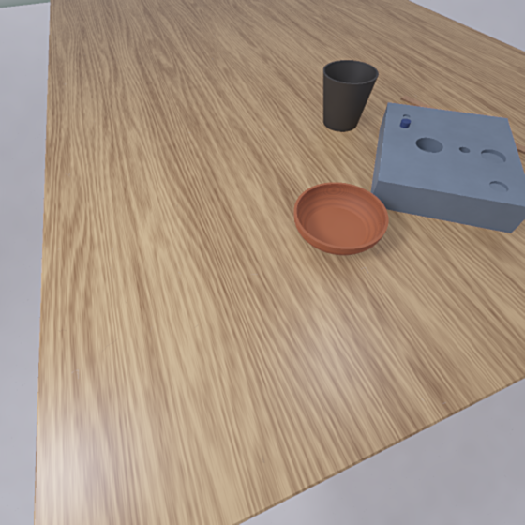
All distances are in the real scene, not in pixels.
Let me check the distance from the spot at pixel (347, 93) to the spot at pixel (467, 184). about 8.8 in
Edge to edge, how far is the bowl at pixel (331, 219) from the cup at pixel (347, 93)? about 6.6 in
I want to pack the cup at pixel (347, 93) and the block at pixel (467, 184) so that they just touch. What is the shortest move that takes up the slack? about 1.3 in
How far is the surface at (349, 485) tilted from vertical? about 90 degrees
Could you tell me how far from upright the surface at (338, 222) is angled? about 90 degrees
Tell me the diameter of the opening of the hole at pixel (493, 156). about 1.3 in
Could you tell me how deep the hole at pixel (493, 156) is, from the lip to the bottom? about 0.2 in
